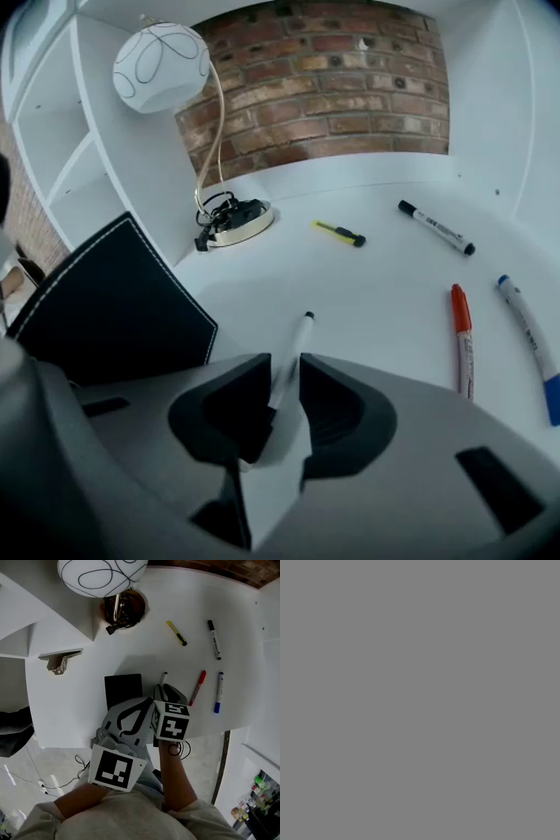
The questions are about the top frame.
**Find the distance between the black cap at (309, 315) and the camera.**
The photo places the black cap at (309, 315) at a depth of 0.133 m.

**Which one is deeper in the image, the spot at pixel (276, 139) or the spot at pixel (307, 327)?**
Of the spot at pixel (307, 327) and the spot at pixel (276, 139), the one with the larger depth is the spot at pixel (276, 139).

**The spot at pixel (317, 264): less than 0.3 m from camera?**
yes

**From the black cap at (309, 315), how far is the spot at pixel (307, 327)?**
The real-world distance between the black cap at (309, 315) and the spot at pixel (307, 327) is approximately 0.011 m.

